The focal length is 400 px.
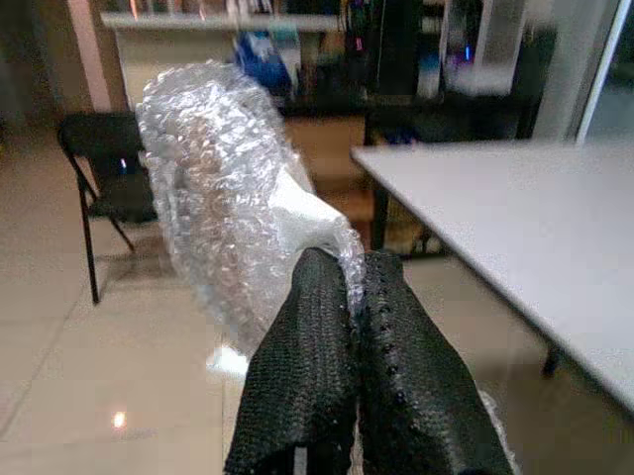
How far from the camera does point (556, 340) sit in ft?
1.022

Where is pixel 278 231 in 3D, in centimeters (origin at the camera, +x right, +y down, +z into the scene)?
(-1.0, 0.0, 10.8)

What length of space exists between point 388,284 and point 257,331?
0.058 meters

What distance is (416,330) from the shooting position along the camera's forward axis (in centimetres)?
6.6

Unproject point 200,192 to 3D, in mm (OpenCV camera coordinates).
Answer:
(-35, -12, 122)

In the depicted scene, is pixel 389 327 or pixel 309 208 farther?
pixel 309 208

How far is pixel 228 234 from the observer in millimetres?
118

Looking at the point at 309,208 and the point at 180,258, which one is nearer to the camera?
the point at 309,208

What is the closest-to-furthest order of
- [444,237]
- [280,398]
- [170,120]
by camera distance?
[280,398], [170,120], [444,237]

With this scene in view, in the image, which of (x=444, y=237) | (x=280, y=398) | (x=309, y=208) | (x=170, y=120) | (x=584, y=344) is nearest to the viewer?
(x=280, y=398)

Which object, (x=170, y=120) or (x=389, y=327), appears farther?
(x=170, y=120)

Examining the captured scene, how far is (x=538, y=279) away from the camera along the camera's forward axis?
1.281 ft

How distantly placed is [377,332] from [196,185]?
3.10 inches

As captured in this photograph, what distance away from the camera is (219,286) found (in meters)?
0.126

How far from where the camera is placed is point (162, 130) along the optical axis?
127 millimetres

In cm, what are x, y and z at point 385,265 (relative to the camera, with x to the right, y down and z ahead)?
(1.5, 0.7, 8.3)

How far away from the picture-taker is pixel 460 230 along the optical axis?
0.493 meters

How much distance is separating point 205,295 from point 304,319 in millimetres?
73

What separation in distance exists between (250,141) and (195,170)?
0.020m

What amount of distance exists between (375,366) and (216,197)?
74mm

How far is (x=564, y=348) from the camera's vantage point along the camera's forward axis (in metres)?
0.304

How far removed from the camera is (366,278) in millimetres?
80

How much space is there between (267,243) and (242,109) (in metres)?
0.044
